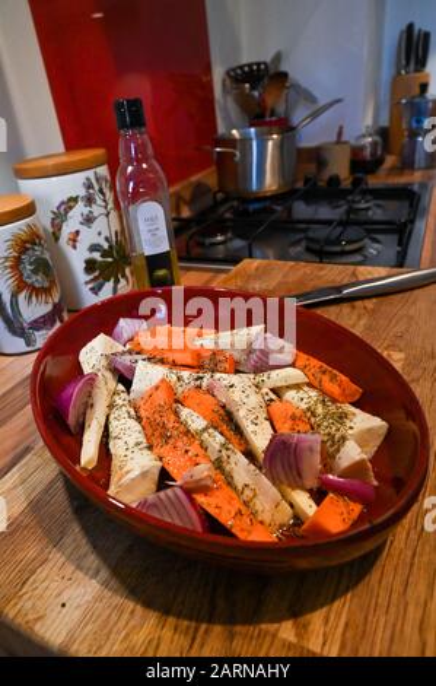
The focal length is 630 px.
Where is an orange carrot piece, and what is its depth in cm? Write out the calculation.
Position in the image: (187, 459)
Endpoints: (143, 396), (257, 540)
Span in the image = √((257 − 143)² + (540 − 396)²) = 184 px
True span ≈ 14.1 cm
Distance from the camera = focal length × true span ÷ span in the image = 630 × 14.1 ÷ 184 = 48.3 cm
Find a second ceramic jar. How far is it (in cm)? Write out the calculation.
Position in the image: (79, 222)
Endpoints: (57, 155), (102, 297)
Span in the image = √((102 − 57)² + (297 − 155)²) = 149 px
True span ≈ 17.8 cm
Distance from the camera = focal length × true span ÷ span in the image = 630 × 17.8 ÷ 149 = 75.3 cm
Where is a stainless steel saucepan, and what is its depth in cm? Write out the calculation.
Position in the image: (260, 156)
Endpoints: (218, 183), (341, 101)
Span in the image = √((341 − 218)² + (183 − 101)²) = 148 px
True span ≈ 26.6 cm
Distance from the camera = focal length × true span ÷ span in the image = 630 × 26.6 ÷ 148 = 113.2 cm
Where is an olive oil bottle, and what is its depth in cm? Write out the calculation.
Position in the image: (145, 200)
Endpoints: (127, 99), (158, 285)
Span in the image = √((158 − 127)² + (285 − 99)²) = 189 px
True span ≈ 22.9 cm
Distance from the camera = focal length × true span ÷ span in the image = 630 × 22.9 ÷ 189 = 76.3 cm
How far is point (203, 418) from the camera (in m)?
0.519
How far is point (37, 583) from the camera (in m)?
0.459
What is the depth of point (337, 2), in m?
1.321
